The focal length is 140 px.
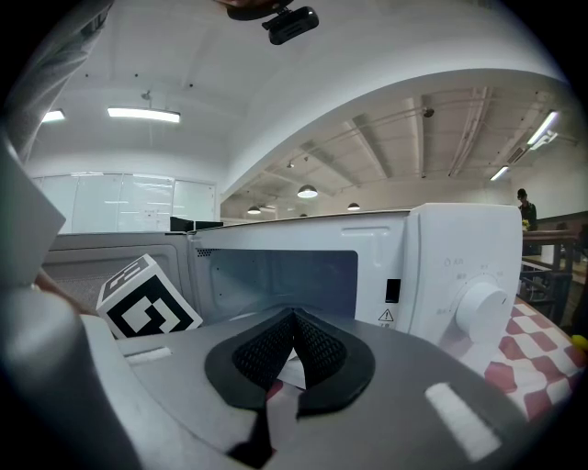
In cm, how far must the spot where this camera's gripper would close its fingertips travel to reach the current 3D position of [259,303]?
32.1

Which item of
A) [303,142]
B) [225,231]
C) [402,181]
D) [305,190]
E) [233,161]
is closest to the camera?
[225,231]

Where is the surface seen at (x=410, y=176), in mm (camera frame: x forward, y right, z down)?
(3688, 3926, -2080)

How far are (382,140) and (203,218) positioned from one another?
471.4 centimetres

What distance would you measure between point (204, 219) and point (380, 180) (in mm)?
5596

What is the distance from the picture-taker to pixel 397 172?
3.87 m

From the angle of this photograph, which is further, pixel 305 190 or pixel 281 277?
pixel 305 190

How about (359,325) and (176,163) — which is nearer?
(359,325)

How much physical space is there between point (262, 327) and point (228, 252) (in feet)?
0.95

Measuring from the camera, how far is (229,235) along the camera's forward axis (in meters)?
0.19

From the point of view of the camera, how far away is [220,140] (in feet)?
8.92

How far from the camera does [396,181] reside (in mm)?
4025

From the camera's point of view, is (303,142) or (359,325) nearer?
(359,325)

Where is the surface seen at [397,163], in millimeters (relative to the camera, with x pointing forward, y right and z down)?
(3479, 3232, -2332)

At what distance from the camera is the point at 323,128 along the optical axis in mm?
1232

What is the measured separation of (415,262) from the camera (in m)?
0.08

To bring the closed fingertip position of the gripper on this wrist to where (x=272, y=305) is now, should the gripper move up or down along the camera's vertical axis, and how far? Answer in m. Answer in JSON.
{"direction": "down", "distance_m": 0.141}

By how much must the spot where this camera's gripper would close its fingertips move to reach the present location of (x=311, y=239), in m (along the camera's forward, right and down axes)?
(0.028, 0.024, -0.052)

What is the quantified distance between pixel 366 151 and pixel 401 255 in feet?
14.28

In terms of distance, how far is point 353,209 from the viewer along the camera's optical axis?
4.98 meters

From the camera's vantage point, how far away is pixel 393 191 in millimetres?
4125

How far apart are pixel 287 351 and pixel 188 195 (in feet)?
11.09

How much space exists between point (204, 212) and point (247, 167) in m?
1.48

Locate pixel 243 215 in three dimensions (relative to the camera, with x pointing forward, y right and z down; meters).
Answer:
(4.842, -1.842, -0.819)

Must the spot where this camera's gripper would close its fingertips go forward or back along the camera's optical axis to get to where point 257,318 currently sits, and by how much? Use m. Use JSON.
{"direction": "back", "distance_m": 0.023}

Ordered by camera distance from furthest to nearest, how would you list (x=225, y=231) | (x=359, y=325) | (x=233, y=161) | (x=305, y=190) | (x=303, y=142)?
(x=305, y=190) → (x=233, y=161) → (x=303, y=142) → (x=225, y=231) → (x=359, y=325)

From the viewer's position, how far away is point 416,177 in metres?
3.55
